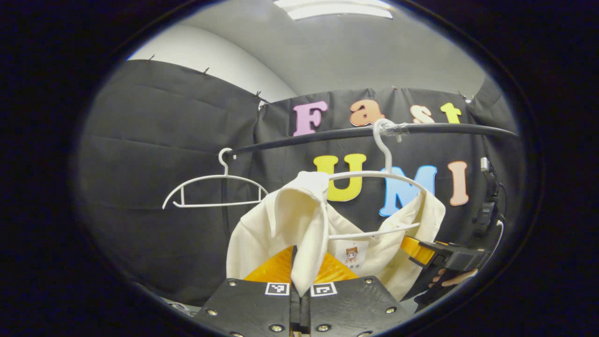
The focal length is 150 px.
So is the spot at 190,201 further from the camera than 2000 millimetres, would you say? No.
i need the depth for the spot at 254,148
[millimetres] Approximately 408 millimetres.
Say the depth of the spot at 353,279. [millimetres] Approximately 71 millimetres.
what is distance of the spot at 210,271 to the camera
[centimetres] Approximately 70.1 centimetres.
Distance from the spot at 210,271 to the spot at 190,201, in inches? Approximately 24.3 inches.
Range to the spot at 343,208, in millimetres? Approximately 795 millimetres.
